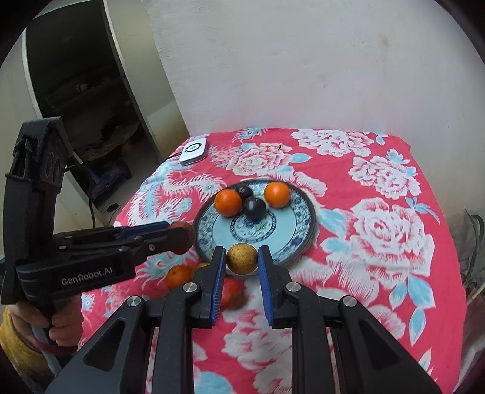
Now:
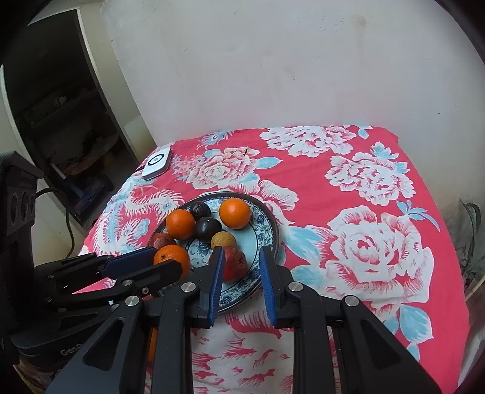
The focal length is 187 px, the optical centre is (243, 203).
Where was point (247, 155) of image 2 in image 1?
[281, 150]
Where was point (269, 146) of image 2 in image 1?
[300, 144]
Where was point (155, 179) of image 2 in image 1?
[193, 165]
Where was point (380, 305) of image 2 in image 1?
[392, 273]
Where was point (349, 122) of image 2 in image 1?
[369, 129]
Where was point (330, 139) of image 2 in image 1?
[352, 143]
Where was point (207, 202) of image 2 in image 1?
[249, 186]
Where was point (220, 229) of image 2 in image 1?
[264, 207]
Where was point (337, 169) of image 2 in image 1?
[358, 168]
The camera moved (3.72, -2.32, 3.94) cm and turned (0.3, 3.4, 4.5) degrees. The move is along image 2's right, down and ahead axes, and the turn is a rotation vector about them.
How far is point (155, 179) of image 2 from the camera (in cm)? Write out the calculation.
Match in image 1: (193, 165)
Lens distortion: too large to triangulate
Depth by eye ≈ 33.3 cm
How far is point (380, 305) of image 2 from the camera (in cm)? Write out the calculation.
Match in image 1: (392, 273)
Lens distortion: too large to triangulate
Depth by eye ≈ 10.2 cm
